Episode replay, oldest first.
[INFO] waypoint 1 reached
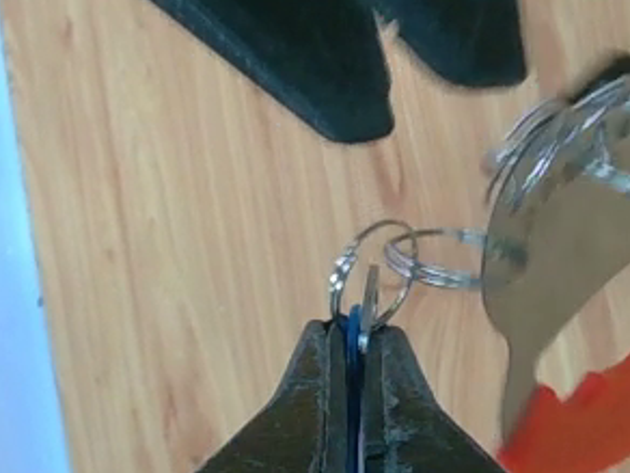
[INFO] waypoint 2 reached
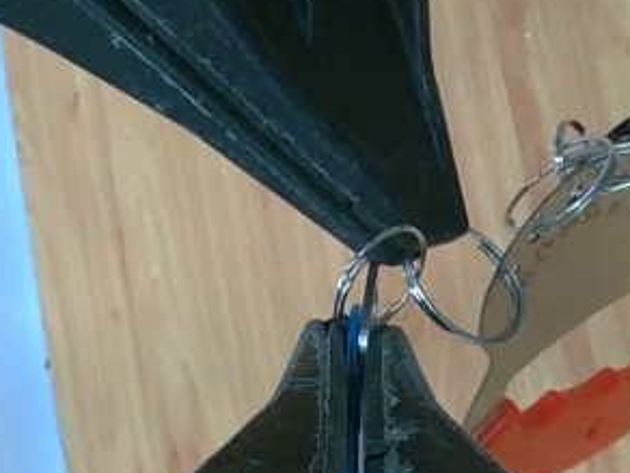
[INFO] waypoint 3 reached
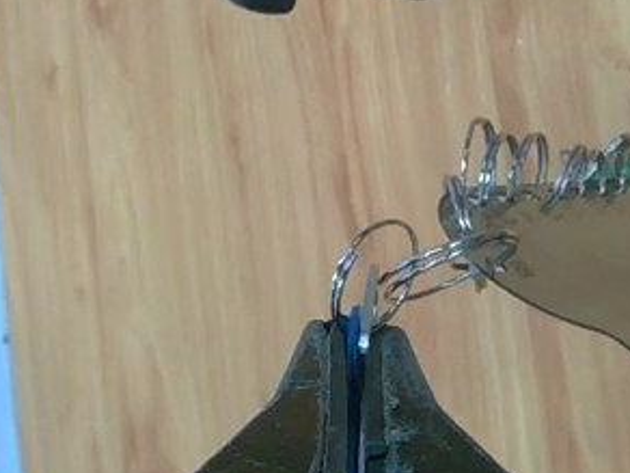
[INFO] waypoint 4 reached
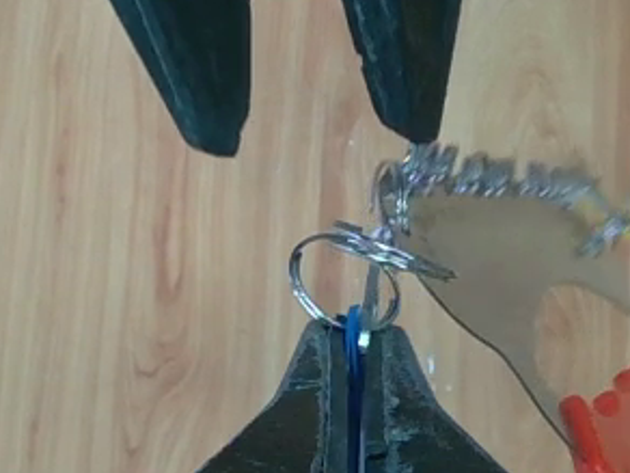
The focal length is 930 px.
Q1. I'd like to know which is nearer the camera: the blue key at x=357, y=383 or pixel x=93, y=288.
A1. It looks like the blue key at x=357, y=383 is nearer.

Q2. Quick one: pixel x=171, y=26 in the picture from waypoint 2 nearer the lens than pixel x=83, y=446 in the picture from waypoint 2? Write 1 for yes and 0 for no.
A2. 1

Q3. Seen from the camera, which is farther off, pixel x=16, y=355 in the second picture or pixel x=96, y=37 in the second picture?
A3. That's pixel x=16, y=355 in the second picture.

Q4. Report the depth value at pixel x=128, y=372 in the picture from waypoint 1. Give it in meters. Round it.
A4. It's roughly 0.62 m from the lens.

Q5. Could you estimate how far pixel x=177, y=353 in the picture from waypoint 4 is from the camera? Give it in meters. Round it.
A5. 0.48 m.

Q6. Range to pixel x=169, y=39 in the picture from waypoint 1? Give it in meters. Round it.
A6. The depth is 0.55 m.

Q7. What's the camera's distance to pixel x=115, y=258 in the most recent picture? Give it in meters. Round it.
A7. Around 0.51 m.

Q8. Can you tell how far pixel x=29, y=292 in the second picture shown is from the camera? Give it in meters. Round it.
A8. About 0.72 m.

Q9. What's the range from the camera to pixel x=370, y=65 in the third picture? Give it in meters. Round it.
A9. The camera is 0.45 m from pixel x=370, y=65 in the third picture.

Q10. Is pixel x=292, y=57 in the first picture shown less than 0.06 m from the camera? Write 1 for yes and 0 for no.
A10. 0

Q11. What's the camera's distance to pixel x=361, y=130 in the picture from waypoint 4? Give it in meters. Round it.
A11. Approximately 0.46 m.

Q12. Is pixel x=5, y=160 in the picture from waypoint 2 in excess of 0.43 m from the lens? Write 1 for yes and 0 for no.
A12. 1

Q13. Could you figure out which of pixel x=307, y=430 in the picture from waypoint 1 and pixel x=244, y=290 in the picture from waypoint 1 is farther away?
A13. Farther: pixel x=244, y=290 in the picture from waypoint 1

